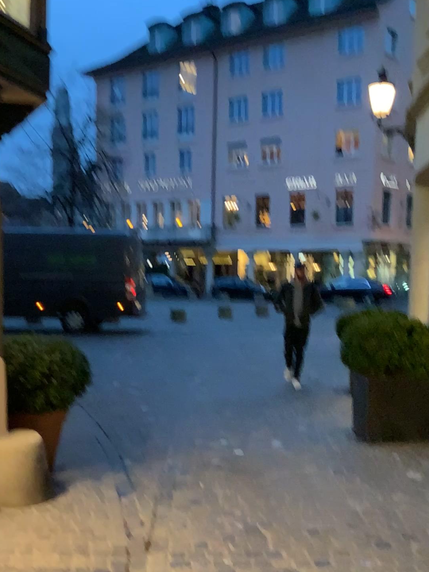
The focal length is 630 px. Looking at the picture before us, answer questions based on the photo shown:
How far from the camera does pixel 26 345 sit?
458cm

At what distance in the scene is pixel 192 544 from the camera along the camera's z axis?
129 inches

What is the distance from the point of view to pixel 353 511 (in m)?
3.81

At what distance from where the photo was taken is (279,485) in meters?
4.30

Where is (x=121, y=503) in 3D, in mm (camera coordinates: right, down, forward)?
(-589, 1372, 3921)

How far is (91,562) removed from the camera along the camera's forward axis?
3020 mm

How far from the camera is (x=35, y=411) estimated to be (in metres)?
4.34

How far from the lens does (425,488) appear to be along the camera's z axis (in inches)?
168

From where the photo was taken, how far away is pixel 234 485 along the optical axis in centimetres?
431

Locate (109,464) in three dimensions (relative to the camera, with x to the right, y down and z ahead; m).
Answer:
(-0.79, 1.34, 4.66)

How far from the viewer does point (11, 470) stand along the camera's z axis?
379 centimetres
